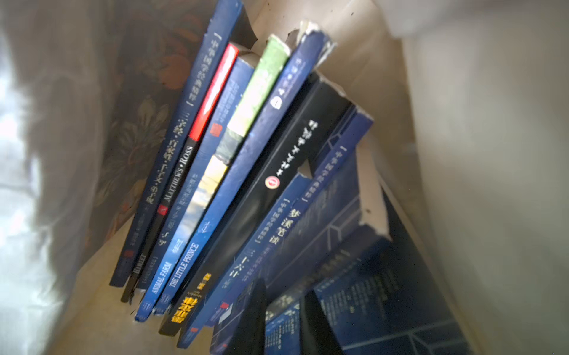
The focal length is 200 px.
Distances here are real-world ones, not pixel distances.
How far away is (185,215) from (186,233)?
1.2cm

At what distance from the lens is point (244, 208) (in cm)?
10.8

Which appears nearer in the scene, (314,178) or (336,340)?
(336,340)

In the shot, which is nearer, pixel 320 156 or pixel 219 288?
pixel 320 156

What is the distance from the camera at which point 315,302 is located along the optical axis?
0.080m

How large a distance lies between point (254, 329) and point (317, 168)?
63mm

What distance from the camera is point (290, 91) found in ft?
0.274

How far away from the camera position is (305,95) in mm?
84

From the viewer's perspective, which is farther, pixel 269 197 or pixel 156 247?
pixel 156 247

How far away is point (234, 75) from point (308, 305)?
3.74 inches

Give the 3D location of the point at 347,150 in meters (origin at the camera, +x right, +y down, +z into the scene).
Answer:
(0.027, -0.010, 0.085)

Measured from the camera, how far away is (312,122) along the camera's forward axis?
0.087m

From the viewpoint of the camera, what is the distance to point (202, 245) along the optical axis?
0.124 metres

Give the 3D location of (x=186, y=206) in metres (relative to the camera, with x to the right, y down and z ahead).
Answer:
(-0.057, 0.017, 0.117)

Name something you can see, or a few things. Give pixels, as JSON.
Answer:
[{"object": "lowest navy paperback", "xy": [353, 276]}]

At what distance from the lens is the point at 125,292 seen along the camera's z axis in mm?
147

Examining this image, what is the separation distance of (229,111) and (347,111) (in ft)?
0.174

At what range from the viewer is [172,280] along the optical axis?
5.24 inches
